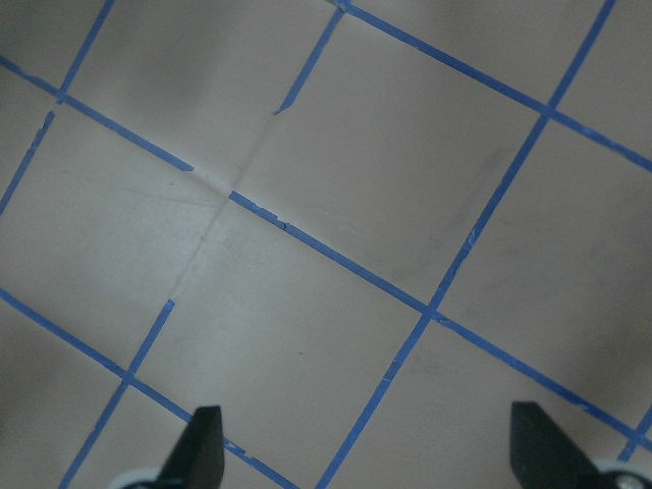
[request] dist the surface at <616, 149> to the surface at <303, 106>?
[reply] About 324 millimeters, straight-line.
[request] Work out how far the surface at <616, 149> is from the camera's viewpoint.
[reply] That's 474 millimeters.
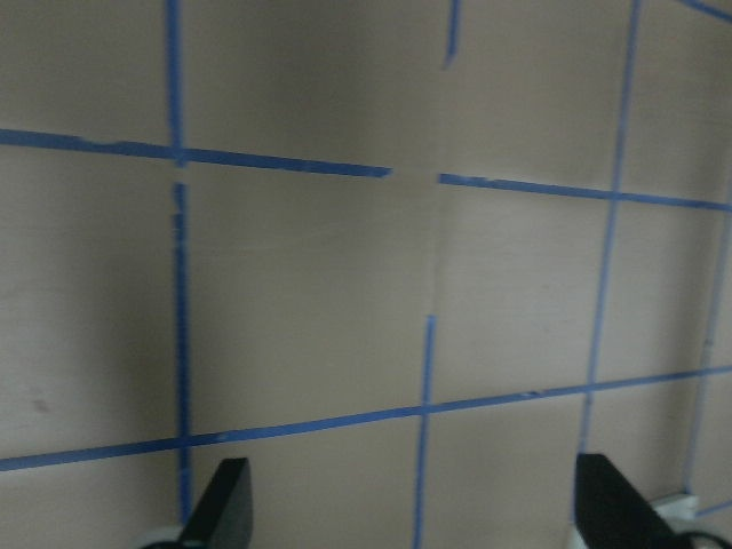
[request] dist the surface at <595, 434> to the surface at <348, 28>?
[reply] About 611 millimeters, straight-line.
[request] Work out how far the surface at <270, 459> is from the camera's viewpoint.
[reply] That's 496 millimeters.
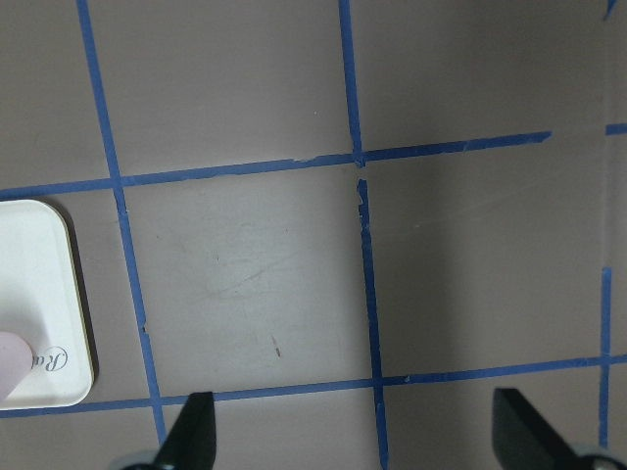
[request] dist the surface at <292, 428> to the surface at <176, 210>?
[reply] About 267 millimeters, straight-line.
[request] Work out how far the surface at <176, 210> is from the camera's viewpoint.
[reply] That's 455 millimeters.
